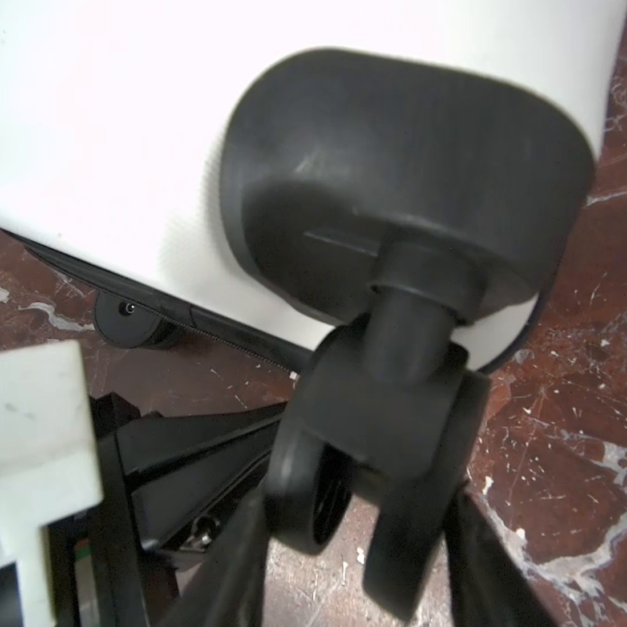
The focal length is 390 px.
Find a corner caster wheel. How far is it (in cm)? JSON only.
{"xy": [132, 328], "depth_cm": 30.0}
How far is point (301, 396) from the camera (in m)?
0.083
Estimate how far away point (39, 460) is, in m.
0.079
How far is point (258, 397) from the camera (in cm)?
29.1
